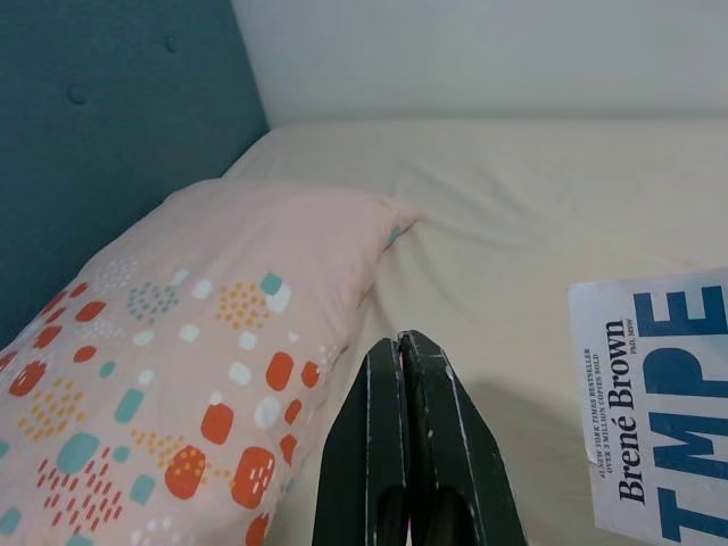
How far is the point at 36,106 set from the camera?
54.5 centimetres

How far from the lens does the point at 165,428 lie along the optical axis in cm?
37.5

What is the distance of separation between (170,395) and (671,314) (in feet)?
1.198

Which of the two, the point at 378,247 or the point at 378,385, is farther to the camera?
the point at 378,247

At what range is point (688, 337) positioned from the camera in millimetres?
219

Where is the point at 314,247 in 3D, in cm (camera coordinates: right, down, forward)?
(-6.3, -2.9, 54.4)

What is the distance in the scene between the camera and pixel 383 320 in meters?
0.570

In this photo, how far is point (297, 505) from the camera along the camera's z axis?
0.431 metres

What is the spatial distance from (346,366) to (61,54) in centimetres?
51.5

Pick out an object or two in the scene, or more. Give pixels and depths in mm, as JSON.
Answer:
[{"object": "book", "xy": [666, 398], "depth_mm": 223}]

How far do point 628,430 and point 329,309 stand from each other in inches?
12.70

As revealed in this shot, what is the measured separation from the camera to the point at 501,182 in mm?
749

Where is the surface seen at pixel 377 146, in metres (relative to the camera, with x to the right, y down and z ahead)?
(0.017, -0.236, 0.871)

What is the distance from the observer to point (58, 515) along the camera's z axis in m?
0.333

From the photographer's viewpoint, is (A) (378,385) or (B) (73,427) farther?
(B) (73,427)

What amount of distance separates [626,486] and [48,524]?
37.7 cm

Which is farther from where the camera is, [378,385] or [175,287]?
[175,287]

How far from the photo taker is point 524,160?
78.9 cm
